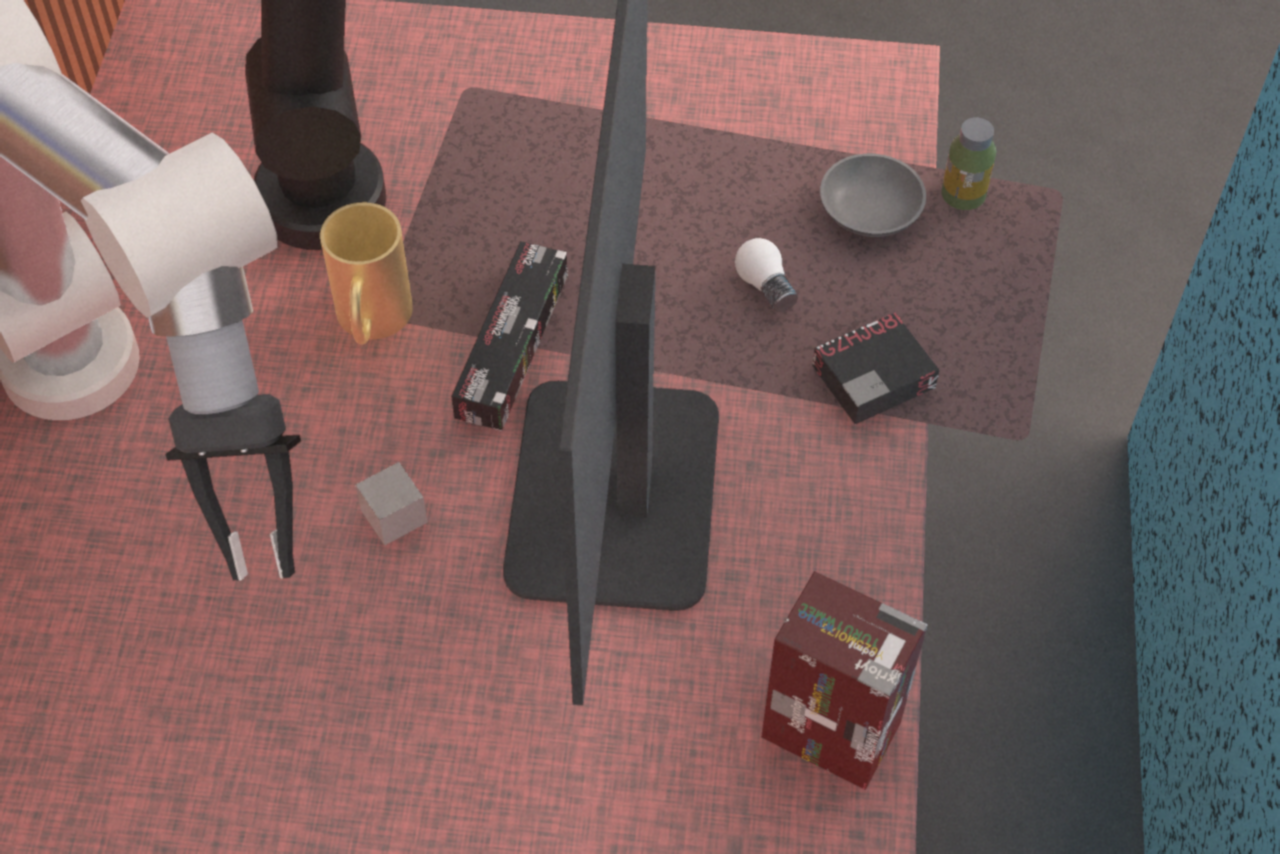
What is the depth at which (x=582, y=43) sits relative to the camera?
1941mm

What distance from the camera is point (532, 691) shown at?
1531 millimetres

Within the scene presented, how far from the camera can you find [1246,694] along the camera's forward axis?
1802mm

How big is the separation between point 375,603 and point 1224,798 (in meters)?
0.86

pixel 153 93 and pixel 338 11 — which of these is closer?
pixel 338 11

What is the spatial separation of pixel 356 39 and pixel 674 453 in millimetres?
603

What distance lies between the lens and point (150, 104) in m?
1.89

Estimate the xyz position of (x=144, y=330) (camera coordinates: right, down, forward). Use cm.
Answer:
(-45.1, -8.8, 173.3)

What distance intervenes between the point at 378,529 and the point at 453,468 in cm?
9.3

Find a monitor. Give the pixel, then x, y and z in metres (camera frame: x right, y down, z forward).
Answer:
[606, 391], at (-0.024, -0.025, 1.369)

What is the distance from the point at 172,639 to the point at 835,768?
546mm

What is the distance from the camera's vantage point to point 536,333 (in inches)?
67.17

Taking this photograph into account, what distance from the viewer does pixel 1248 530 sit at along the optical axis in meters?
1.85

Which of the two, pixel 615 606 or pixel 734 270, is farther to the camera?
pixel 734 270

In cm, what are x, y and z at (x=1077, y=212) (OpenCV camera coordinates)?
(62.0, -30.4, 270.0)

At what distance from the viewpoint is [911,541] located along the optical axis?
1.61 m

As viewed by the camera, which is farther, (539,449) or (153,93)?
(153,93)

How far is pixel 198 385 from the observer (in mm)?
1330
